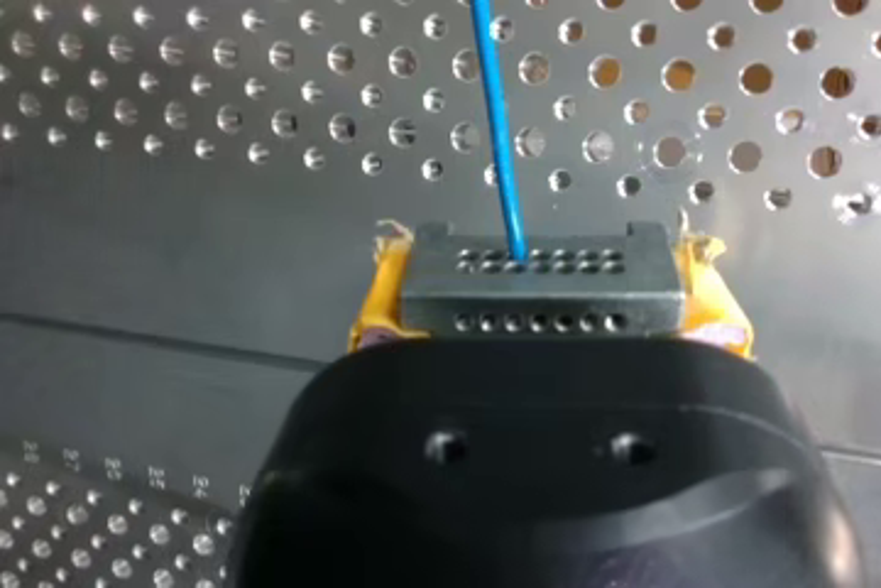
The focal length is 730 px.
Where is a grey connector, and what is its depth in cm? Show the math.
Pixel: (539, 275)
Edge pixels: (404, 280), (678, 277)
Size in the image = √((678 − 404)² + (280 − 277)²) = 274 px
Physical size ≈ 4.1 cm
Depth = focal length × physical size ÷ size in the image = 730 × 4.1 ÷ 274 = 10.9 cm
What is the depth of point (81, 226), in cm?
26.2
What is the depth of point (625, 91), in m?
0.203
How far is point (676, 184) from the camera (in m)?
0.205
